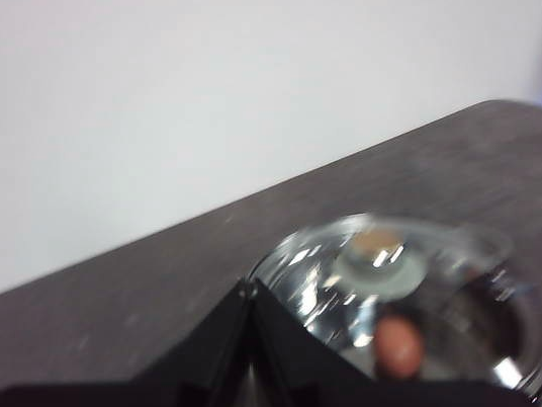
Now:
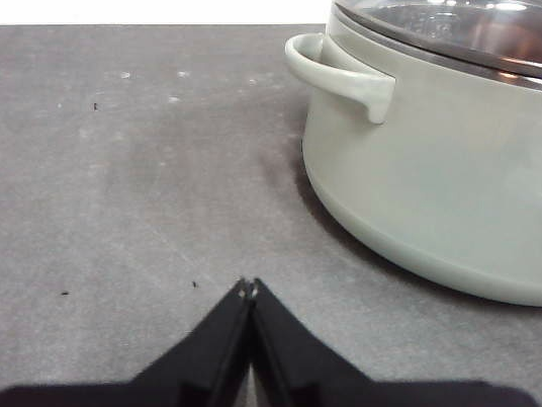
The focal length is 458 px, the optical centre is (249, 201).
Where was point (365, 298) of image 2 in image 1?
out of view
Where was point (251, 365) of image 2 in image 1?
on the gripper
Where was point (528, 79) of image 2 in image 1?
out of view
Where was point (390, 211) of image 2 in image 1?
out of view
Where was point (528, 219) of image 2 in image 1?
out of view
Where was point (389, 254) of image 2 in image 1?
out of view
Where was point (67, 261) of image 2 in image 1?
out of view
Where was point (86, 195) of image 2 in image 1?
out of view
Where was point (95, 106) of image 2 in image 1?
hidden
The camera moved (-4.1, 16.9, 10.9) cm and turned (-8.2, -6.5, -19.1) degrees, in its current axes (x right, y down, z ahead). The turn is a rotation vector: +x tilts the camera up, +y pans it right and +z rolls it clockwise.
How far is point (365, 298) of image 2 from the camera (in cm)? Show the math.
Match in image 1: out of view, so can't triangulate
Depth by eye ≈ 26.7 cm
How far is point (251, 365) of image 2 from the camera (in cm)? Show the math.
Match in image 1: it moves with the camera, so can't triangulate
Depth by eye ≈ 12.3 cm
